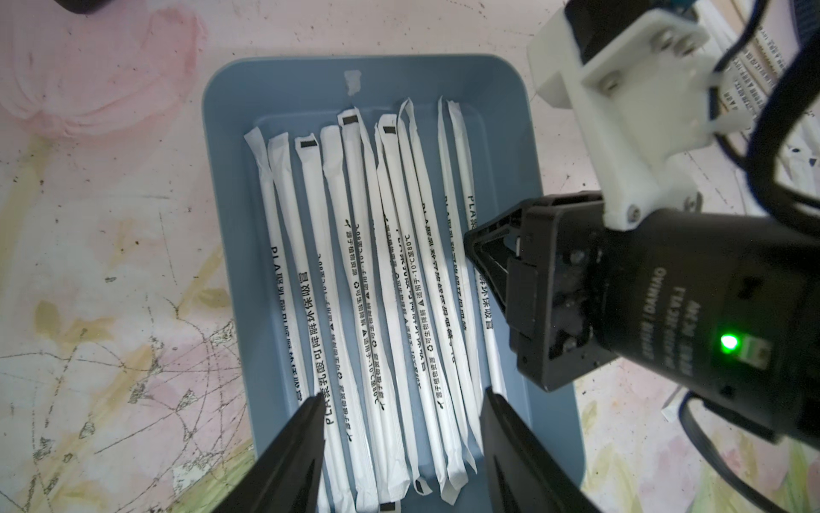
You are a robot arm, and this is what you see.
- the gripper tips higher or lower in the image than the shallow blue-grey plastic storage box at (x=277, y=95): lower
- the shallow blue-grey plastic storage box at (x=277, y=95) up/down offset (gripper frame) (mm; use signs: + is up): 89
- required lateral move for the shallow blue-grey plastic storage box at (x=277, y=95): left
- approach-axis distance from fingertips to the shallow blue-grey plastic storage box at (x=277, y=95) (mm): 127
